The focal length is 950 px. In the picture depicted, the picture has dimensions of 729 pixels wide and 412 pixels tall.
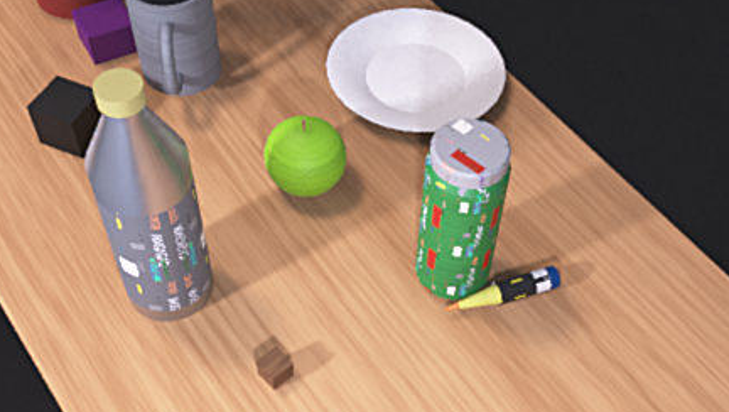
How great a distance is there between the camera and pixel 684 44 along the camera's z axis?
86.92 inches

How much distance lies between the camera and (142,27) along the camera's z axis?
0.850 metres

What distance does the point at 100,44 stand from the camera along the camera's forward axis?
91.0 centimetres

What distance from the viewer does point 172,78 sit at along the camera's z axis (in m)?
0.837

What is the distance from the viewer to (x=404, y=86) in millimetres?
911

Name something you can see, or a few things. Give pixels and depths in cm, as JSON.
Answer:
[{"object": "marker", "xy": [513, 289], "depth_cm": 74.7}, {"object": "cube", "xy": [275, 368], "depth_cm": 69.7}, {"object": "mug", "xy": [172, 24], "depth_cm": 83.9}]

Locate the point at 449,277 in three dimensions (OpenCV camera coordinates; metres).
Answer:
(0.066, 0.056, 0.732)

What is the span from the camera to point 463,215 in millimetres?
672

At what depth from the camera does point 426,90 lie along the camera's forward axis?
2.983 ft

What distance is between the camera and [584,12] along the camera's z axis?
2272mm

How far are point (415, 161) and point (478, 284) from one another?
15.5 cm

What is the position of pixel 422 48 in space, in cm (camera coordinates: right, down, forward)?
(5.8, -15.5, 94.7)
